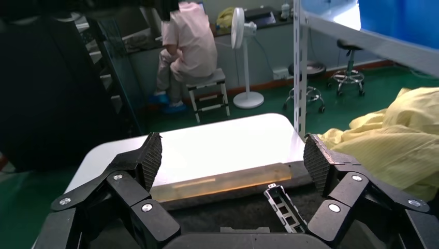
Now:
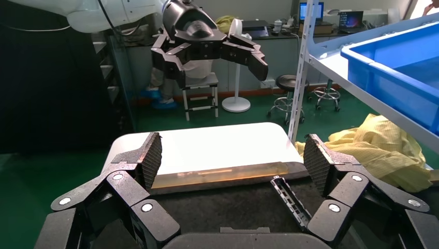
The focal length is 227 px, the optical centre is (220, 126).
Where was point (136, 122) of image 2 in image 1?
[145, 129]
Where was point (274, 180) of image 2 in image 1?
[268, 190]
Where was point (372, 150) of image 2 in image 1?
[412, 135]
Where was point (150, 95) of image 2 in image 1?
[158, 100]
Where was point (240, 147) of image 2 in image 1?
[232, 147]
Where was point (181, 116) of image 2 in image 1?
[191, 119]
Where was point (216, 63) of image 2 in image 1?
[222, 58]
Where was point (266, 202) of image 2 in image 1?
[258, 224]
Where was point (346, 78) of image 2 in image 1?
[358, 28]
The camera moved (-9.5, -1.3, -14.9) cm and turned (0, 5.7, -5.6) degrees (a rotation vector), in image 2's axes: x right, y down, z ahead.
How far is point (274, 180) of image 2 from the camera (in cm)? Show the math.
Same point in image 1: (268, 190)
Lens distortion: small
With the camera's turn undone = (268, 190) rotated by (0, -5.7, 5.6) degrees = (239, 192)
Parallax in x = 239 − 274 = -35 px
Pixels from centre = 239 − 220 = 19 px
Depth = (focal length × move right − pixels from centre × move ahead) / parallax = (227 × (-9.5) − 19 × (-14.9)) / (-35) = (-2156.5 − (-283.1)) / (-35) = -1873.4 / (-35) = 53.5 cm
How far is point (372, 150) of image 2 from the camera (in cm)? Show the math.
Same point in image 1: (412, 135)
Lens distortion: small
With the camera's turn undone = (412, 135) rotated by (0, -5.7, 5.6) degrees = (375, 151)
Parallax in x = 375 − 372 = 3 px, too small to triangulate
Estimated depth ≈ 61.6 cm
